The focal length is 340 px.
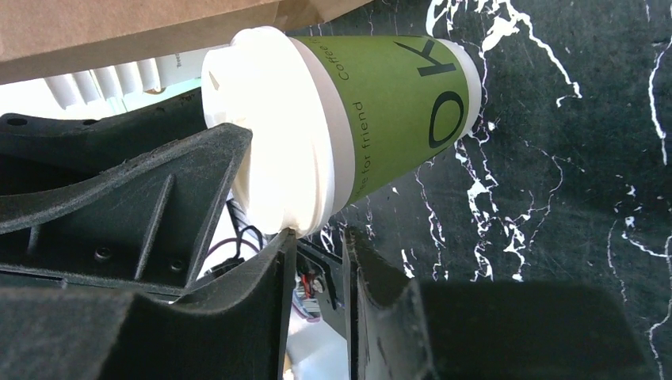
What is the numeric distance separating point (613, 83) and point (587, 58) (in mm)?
14

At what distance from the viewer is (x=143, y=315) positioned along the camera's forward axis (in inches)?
1.55

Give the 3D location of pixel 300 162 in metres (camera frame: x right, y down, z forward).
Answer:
(-0.012, -0.011, 0.119)

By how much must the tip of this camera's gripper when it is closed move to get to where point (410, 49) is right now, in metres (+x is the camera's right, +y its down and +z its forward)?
(0.041, -0.083, 0.006)

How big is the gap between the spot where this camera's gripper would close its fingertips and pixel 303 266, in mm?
351

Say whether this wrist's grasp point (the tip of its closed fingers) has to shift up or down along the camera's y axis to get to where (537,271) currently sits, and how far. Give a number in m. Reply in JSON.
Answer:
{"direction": "down", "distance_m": 0.025}

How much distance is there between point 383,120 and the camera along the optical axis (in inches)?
5.14

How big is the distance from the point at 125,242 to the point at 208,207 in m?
0.039

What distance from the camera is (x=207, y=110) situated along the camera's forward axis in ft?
0.500

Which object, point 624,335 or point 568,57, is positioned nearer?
point 624,335

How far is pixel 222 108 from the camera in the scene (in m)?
0.144

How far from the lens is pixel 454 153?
206 millimetres

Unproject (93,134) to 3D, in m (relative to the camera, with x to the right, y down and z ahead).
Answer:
(-0.119, -0.029, 0.167)

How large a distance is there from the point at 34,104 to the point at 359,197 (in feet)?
1.087

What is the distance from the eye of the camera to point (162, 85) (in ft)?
1.121

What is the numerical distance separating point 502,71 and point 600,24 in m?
0.042

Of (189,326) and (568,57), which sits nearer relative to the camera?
(189,326)

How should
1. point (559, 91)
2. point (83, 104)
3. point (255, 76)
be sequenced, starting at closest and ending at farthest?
point (255, 76) < point (559, 91) < point (83, 104)

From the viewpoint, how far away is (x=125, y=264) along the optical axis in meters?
0.149

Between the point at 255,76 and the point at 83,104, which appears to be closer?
the point at 255,76

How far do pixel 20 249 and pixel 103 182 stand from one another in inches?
1.54

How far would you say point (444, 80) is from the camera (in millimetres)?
157

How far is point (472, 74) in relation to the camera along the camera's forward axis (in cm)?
17.2

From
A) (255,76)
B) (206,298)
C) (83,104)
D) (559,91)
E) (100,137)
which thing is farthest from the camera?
(83,104)

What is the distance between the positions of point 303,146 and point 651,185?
13.6cm

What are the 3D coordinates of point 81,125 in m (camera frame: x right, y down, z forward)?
(-0.129, -0.034, 0.171)

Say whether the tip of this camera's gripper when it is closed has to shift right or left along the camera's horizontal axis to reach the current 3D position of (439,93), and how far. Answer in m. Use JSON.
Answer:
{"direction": "right", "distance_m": 0.054}
